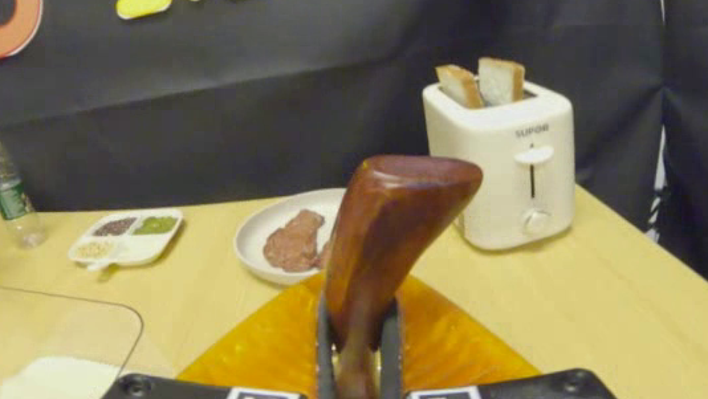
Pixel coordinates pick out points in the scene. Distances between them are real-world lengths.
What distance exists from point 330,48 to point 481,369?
69.4 cm

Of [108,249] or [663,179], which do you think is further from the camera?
[663,179]

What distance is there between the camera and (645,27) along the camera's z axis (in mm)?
654

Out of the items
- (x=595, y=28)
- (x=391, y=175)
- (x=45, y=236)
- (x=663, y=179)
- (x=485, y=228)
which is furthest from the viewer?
(x=663, y=179)

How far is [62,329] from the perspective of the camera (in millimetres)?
370

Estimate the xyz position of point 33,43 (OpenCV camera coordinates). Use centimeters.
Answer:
(-65.4, -31.3, 62.2)

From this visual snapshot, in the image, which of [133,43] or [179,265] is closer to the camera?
[179,265]

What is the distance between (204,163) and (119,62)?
275mm

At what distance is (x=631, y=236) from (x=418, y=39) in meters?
0.52

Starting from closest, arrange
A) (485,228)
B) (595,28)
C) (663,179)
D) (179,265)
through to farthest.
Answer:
1. (485,228)
2. (179,265)
3. (595,28)
4. (663,179)

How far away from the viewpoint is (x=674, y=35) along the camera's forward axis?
61.0cm

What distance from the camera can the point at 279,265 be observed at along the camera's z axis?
0.47m

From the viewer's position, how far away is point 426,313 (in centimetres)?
12.2

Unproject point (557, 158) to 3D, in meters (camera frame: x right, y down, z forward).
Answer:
(0.197, -0.037, 0.378)

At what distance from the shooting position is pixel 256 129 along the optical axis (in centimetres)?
75.0

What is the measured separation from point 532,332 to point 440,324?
25.8cm

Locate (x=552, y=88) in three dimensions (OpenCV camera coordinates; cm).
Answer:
(39.1, -22.9, 73.8)

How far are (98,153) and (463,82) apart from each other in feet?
2.30

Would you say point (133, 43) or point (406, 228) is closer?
point (406, 228)

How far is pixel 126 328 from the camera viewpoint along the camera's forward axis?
1.252ft

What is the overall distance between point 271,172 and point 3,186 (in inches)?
19.28

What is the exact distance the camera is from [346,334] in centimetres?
11.8

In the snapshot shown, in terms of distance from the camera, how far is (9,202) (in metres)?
0.51
